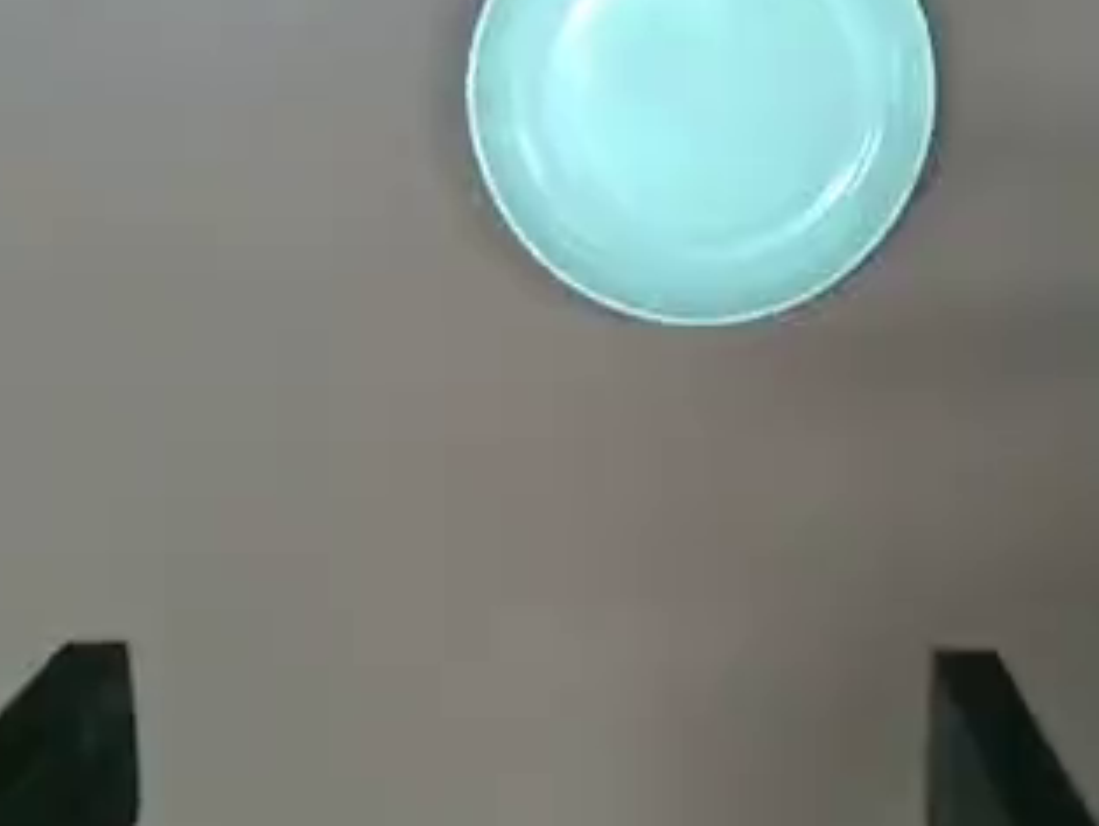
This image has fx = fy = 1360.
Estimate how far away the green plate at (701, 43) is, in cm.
58.8
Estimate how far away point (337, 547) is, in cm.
64.7
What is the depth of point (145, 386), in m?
0.639
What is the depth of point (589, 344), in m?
0.626
